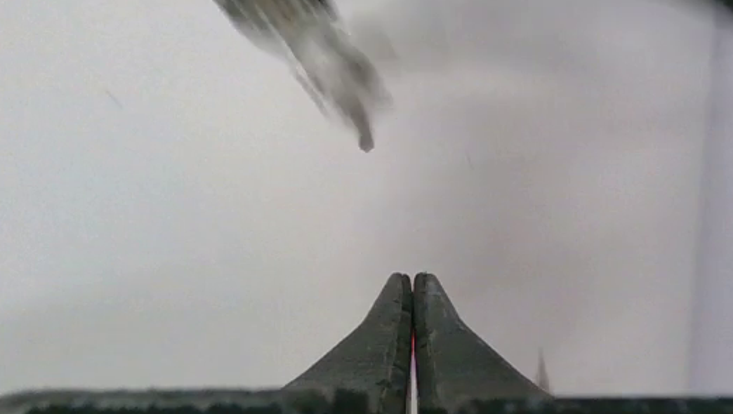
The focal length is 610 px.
Q: How far is the blurred keys near (312, 35) away from the spot at (483, 282)?
a: 0.315 meters
b: 0.146 meters
A: a: 0.315 meters
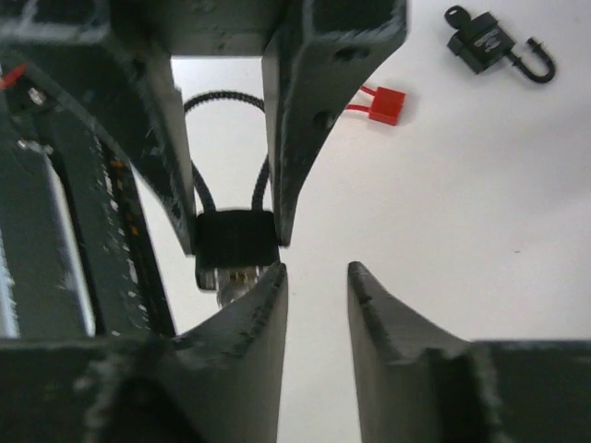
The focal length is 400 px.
Q: How far is the spot at (343, 134) away from the red lock near (385, 103)?
a: 0.020 meters
b: 0.053 meters
c: 0.012 meters
d: 0.032 meters
A: b: 0.053 meters
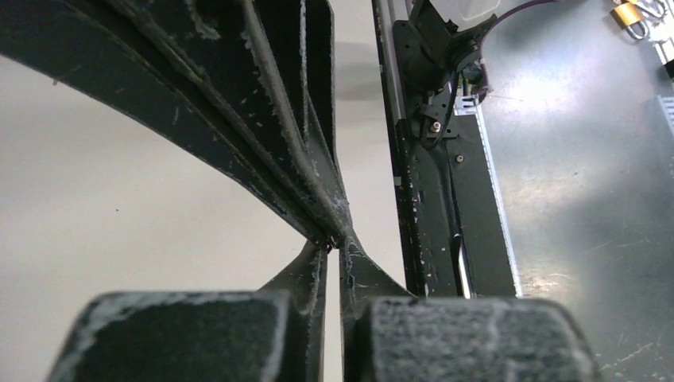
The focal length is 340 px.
Q: How far is the black base plate near (469, 207) away from the spot at (300, 95)?
a: 0.199 meters
b: 0.409 meters
A: b: 0.409 meters
